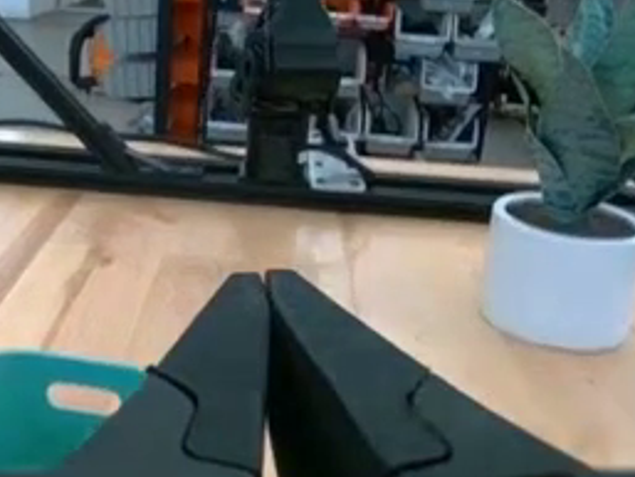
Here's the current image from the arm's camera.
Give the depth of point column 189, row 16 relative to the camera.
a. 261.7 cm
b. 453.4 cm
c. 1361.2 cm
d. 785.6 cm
a
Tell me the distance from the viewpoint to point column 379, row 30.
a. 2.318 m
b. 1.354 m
a
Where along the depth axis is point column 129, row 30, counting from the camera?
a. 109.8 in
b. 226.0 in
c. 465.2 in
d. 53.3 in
a
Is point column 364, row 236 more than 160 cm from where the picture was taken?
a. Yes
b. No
b
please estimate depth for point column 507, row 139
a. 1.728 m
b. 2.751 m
b
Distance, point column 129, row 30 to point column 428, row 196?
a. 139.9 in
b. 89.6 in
b
